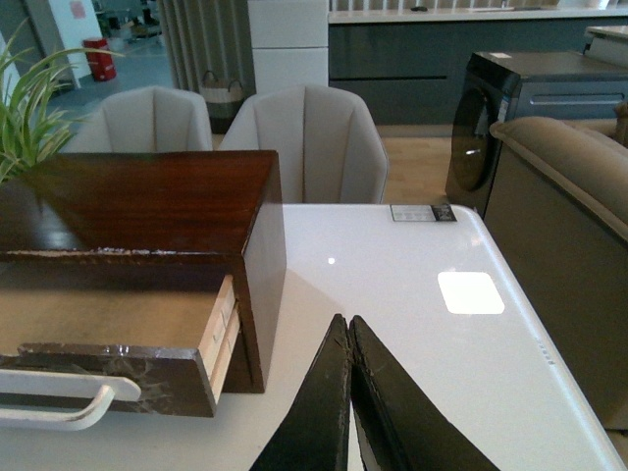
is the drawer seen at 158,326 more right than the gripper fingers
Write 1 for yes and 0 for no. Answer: 0
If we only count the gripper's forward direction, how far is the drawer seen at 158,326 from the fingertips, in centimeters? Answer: 22.7
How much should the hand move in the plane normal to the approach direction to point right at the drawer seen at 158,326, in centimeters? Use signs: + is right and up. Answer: [-17.0, -20.9]
